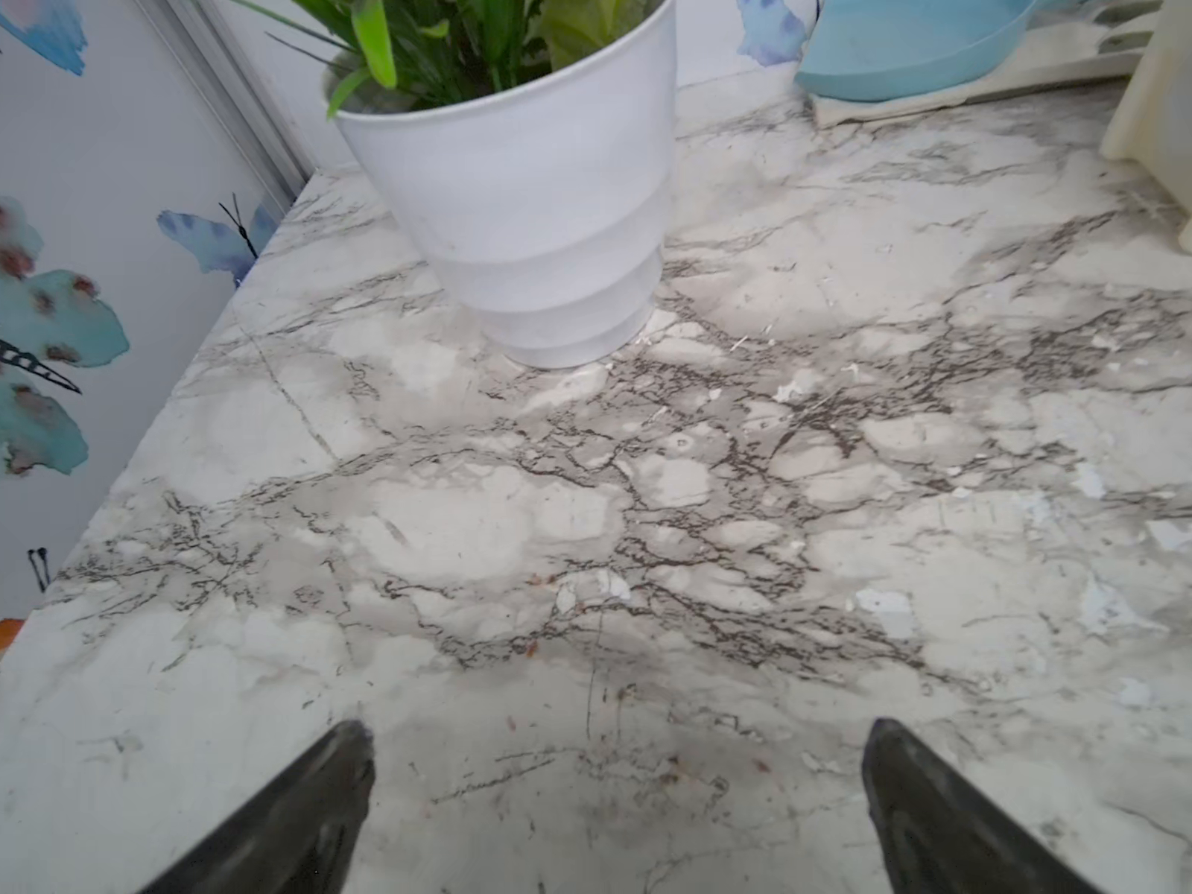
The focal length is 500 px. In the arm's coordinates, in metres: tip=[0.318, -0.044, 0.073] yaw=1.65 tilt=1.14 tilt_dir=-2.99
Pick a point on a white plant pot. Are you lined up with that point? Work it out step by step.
White plant pot: at (527, 217)
Going straight down, the gripper lands at: (641, 785)
Error right in the image ≈ -0.022 m
Error up in the image ≈ 0.144 m
Image right, in the arm's axes = (cos(yaw), sin(yaw)) = (cos(1.65), sin(1.65)) = (-0.079, 0.997)
Image up, in the arm's axes = (-sin(yaw), cos(yaw)) = (-0.997, -0.079)
Move = error right × image right + error up × image up = -0.022 × (-0.079, 0.997) + 0.144 × (-0.997, -0.079) = (-0.142, -0.033) m
Goal = tip + move = (0.318, -0.044) + (-0.142, -0.033) = (0.176, -0.077) m
Length of the move = √((-0.142)² + (-0.033)²) = 0.146 m
Lined up (within 0.02 m)? 0.146 ≥ 0.02, so no
